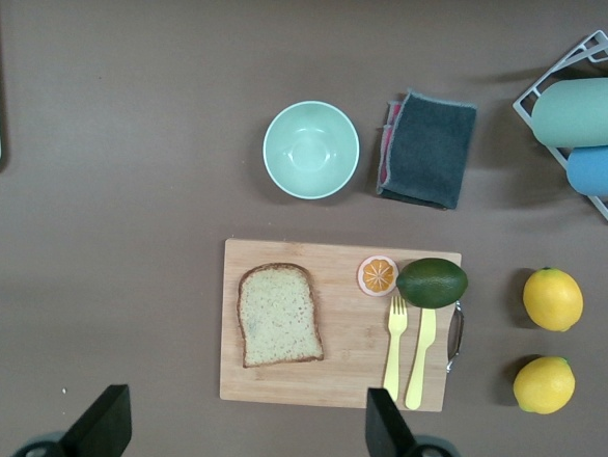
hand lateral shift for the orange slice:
right by 15 cm
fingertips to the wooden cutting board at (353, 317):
43 cm
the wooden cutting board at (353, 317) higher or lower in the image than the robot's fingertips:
higher
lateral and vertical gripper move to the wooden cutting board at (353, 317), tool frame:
right by 12 cm, down by 8 cm
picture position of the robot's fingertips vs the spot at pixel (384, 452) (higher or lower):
higher
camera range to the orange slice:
56 cm
